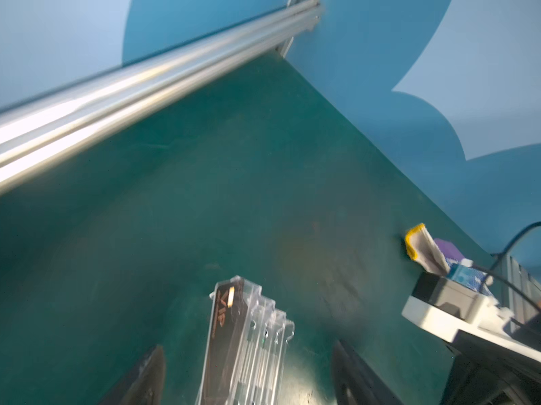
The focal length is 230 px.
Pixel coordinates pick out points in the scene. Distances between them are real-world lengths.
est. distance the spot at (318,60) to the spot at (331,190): 324mm
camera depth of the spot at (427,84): 516mm
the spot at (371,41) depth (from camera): 517mm
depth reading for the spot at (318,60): 576mm
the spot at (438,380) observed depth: 345mm
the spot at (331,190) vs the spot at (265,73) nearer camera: the spot at (331,190)
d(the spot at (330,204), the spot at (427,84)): 322mm
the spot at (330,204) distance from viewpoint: 409mm
